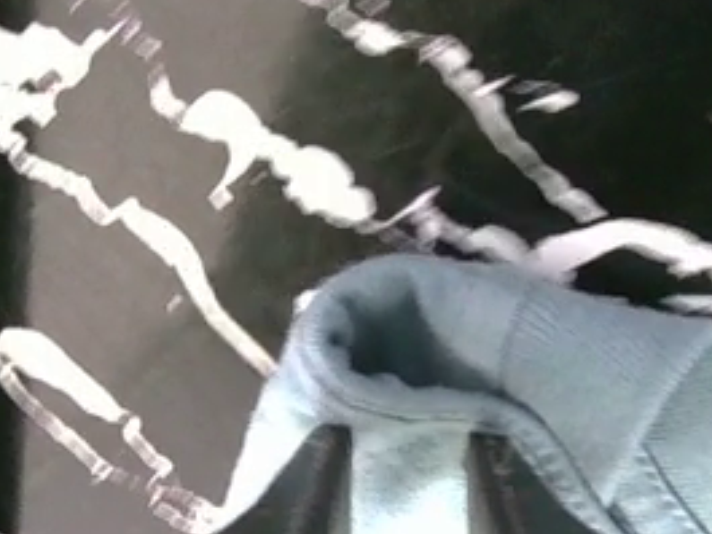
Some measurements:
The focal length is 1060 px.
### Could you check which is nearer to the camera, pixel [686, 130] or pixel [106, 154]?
Pixel [686, 130], by the look of it.

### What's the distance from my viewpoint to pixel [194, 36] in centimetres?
I'd estimate 14.0 centimeters.

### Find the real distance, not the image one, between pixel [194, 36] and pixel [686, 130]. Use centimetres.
Close to 6.4 centimeters.

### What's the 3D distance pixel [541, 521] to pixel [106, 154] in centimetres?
Straight line: 8.7 centimeters.

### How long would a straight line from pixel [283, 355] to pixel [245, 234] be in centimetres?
It's about 2.1 centimeters.

